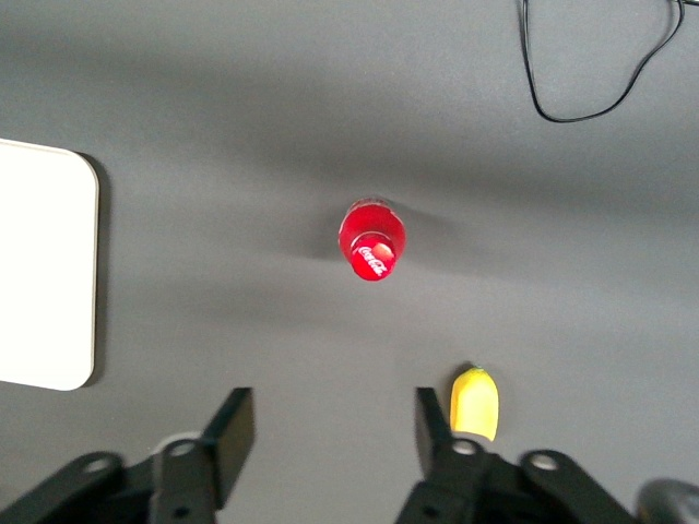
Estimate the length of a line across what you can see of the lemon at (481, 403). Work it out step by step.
Physical span ≈ 4.8 cm
Endpoints: (451, 402), (500, 405)
Span in pixels = sqrt((500 - 451)^2 + (405 - 402)^2) = 49 px
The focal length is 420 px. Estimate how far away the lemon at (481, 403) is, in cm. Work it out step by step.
Distance from the camera = focal length * physical span / span in pixels = 420 * 4.8 / 49 = 41.1 cm
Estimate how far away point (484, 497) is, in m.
0.089
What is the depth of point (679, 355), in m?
0.448
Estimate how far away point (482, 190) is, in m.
0.417
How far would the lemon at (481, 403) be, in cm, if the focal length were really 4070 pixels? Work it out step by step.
Distance from the camera = focal length * physical span / span in pixels = 4070 * 4.8 / 49 = 398.7 cm
